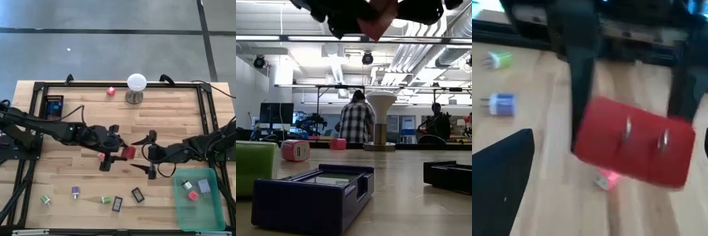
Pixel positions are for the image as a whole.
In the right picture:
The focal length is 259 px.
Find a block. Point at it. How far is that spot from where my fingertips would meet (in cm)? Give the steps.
Where the fingertips would meet: at (626, 136), depth ≈ 10.9 cm
Block: at (635, 141), depth ≈ 10.5 cm
Ahead = object depth − fingertip depth = 10.5 − 10.9 = -0.4 cm
Right of the fingertips ≈ 0.3 cm
Down from the fingertips ≈ 0.1 cm
Straight-line distance = √(ahead² + right² + down²) = √((-0.4)² + 0.3² + 0.1²) = 0.5 cm
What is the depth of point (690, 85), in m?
0.143
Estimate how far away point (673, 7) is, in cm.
15.5
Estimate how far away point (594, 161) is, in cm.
10.4
